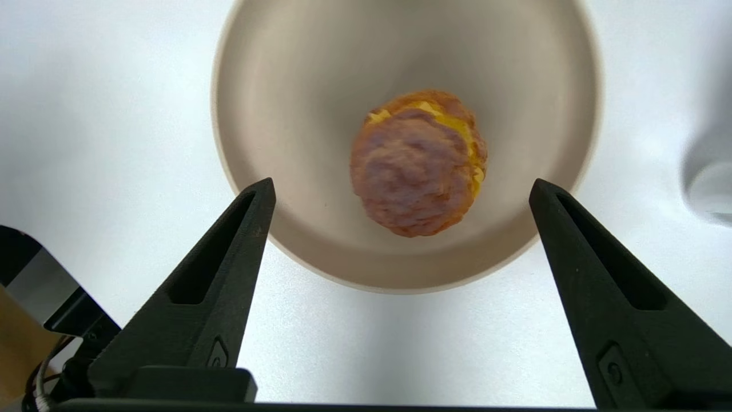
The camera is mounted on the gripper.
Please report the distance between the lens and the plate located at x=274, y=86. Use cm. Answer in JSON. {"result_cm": 23.8}
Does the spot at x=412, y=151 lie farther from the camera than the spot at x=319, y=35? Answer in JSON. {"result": false}
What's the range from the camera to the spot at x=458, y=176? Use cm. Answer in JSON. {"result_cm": 17.6}
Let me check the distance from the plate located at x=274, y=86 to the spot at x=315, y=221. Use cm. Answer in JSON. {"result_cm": 9.0}
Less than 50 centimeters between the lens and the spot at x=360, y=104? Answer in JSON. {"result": true}
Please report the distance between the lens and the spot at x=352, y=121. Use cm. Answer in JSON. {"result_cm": 24.3}
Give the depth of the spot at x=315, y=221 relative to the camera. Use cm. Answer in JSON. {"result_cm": 23.9}
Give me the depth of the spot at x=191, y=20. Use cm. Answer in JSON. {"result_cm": 24.9}
